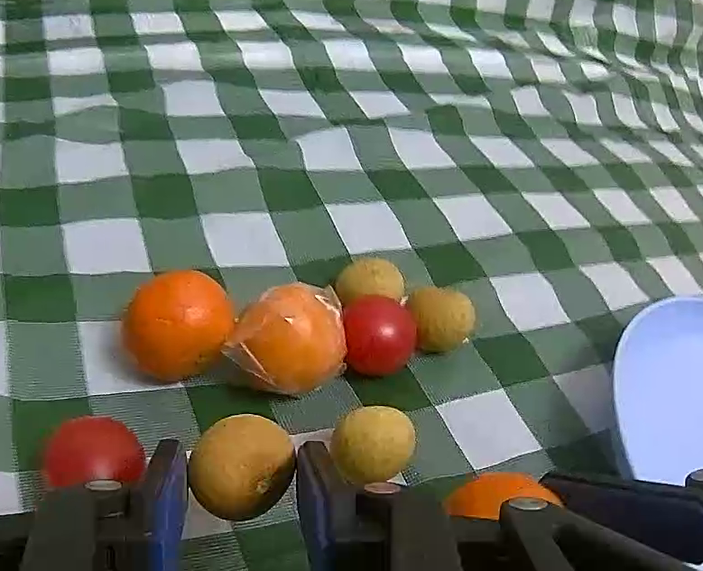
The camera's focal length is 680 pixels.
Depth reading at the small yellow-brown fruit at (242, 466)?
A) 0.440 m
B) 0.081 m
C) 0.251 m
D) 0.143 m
D)

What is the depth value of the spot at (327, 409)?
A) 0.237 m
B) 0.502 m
A)

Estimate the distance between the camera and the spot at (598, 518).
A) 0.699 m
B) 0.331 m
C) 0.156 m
C)

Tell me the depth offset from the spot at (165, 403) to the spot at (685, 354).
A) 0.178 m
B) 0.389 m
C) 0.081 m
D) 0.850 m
C)

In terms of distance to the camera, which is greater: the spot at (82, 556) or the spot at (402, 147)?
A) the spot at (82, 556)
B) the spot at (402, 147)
B)

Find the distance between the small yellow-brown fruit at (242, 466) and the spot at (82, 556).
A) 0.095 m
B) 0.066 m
B)

